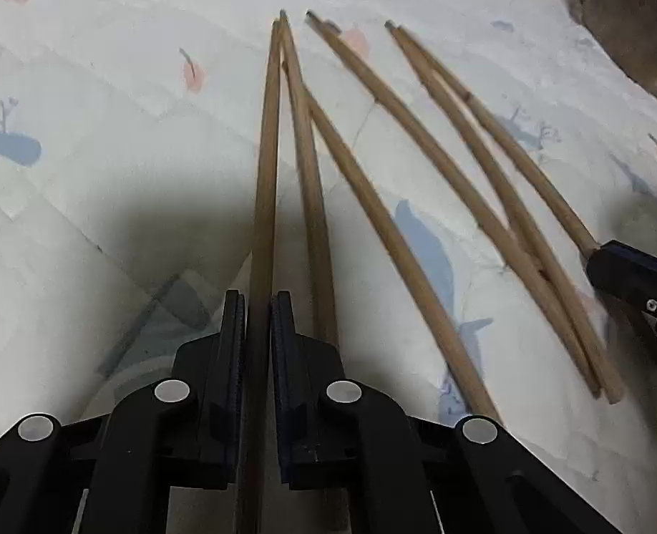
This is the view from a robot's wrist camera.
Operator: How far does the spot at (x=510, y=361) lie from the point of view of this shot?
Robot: 15.0 centimetres
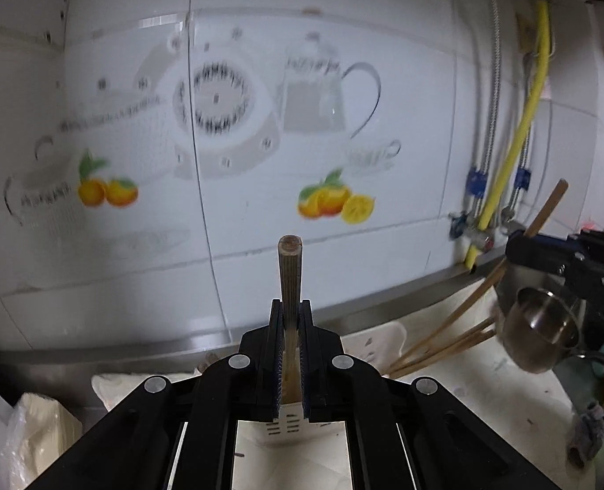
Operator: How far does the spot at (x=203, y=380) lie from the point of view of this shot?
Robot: 6.9 centimetres
